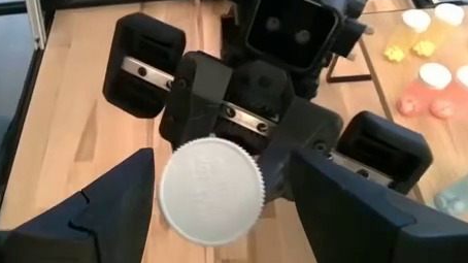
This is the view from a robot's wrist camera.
Q1. How wide should I open the fingers to get around the pink medicine bottle at (432, 80)? (Unit: cm) Leave out the unit.
A1. 2.7

Q2. I need to know which is nearer the camera, the white cap at (210, 185) or the pink medicine bottle at (432, 80).
A2. white cap

Q3. How long do you think the pink medicine bottle at (432, 80) is? (Unit: cm) Leave out the unit.
A3. 6.3

